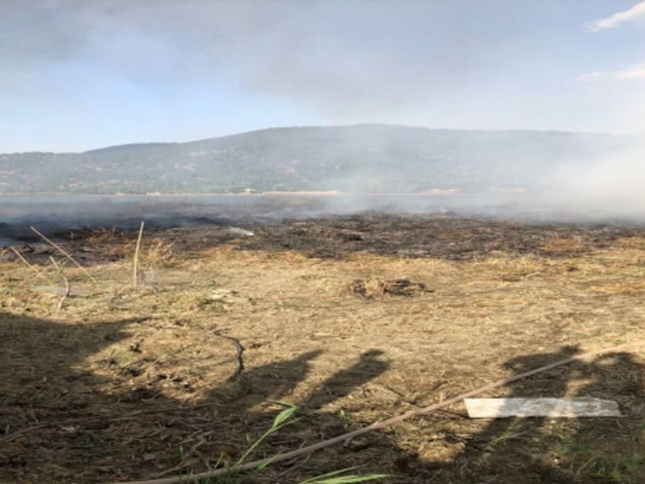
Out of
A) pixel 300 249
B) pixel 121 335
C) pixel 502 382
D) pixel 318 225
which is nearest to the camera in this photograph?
pixel 502 382

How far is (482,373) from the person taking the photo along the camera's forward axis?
4.32 metres

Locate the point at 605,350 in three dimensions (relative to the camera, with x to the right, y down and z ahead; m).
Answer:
(2.46, 0.94, 4.61)

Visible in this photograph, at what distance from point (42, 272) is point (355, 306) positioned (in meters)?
5.19

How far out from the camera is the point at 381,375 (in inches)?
170

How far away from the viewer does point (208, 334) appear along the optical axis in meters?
5.52

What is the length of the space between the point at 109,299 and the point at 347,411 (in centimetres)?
442

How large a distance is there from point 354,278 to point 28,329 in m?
4.51

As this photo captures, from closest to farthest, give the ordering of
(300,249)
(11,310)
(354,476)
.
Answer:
(354,476)
(11,310)
(300,249)

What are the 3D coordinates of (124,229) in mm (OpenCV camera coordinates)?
(-6046, -391, 16976)

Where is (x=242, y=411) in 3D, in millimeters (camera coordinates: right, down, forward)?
(-527, 1130, 3648)

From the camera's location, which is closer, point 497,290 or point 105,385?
point 105,385

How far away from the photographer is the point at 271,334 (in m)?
5.56

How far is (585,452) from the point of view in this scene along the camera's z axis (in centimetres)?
291

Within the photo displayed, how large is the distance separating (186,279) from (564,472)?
6852mm

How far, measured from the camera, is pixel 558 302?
21.9 feet

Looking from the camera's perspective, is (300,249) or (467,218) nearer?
(300,249)

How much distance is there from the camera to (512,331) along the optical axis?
549 centimetres

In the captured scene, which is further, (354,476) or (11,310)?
(11,310)

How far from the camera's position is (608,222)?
1818 cm

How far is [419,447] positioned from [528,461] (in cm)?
59

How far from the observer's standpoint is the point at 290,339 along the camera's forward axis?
538 centimetres

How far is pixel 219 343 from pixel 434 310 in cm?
262
